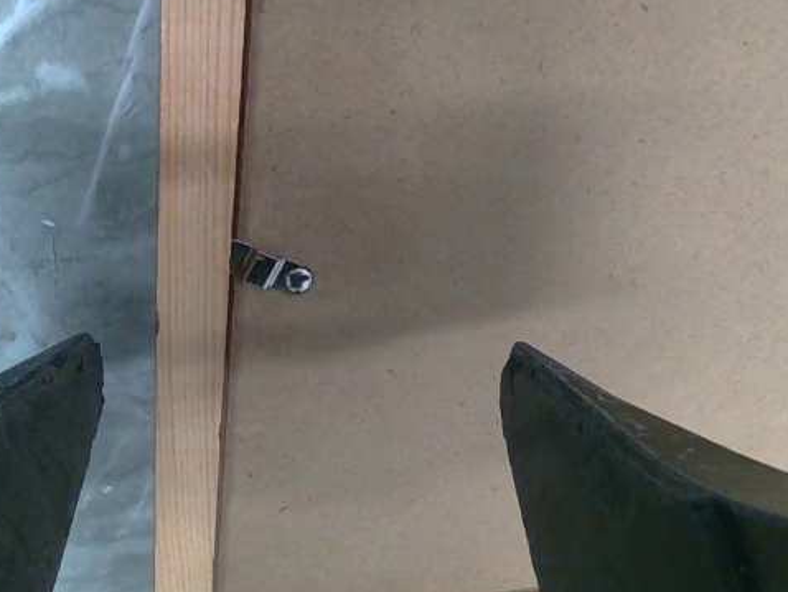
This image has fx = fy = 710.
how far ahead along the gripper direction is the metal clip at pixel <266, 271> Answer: Something like 22 millimetres.
